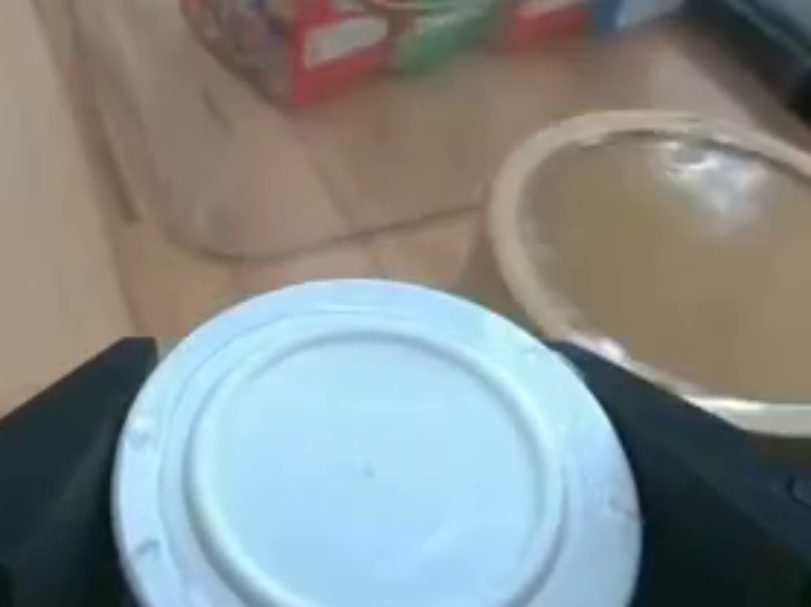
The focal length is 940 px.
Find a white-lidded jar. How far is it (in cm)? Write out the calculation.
Location: (376, 515)
Endpoints: (111, 505), (638, 505)
Size in the image = 638 - 111 = 527 px
Actual size ~ 4.5 cm
Depth = focal length * actual size / size in the image = 940 * 4.5 / 527 = 8.0 cm
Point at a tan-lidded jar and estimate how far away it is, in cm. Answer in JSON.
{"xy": [713, 286], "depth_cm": 12.0}
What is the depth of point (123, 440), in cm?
8.5
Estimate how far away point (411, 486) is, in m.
0.080
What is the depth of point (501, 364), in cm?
8.8
